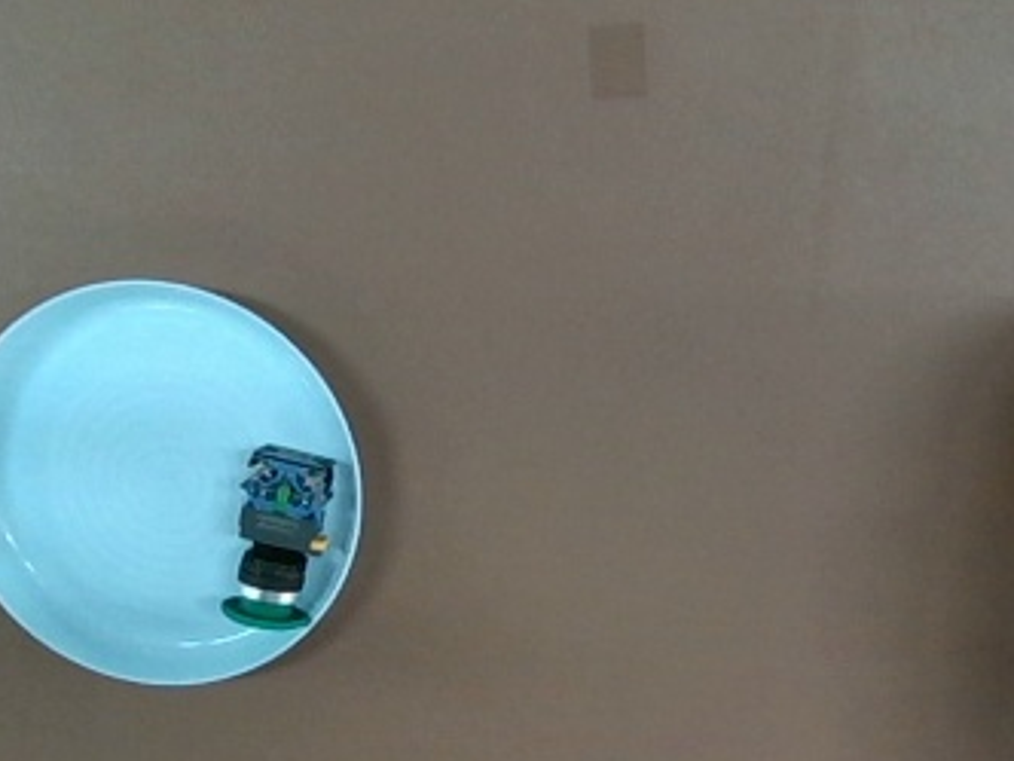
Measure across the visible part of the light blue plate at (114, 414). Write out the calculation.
Real span ≈ 18.3 cm
Opposite edges: (155, 282), (155, 683)
Span in the image = 683 - 282 = 401 px
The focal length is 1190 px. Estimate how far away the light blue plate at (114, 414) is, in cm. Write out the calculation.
Depth = focal length · real span / span in the image = 1190 · 18.3 / 401 = 54.3 cm
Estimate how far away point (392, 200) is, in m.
0.516
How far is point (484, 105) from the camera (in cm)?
50.7
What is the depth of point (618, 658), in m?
0.568
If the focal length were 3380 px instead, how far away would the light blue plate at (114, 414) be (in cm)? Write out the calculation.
Depth = focal length · real span / span in the image = 3380 · 18.3 / 401 = 154.2 cm
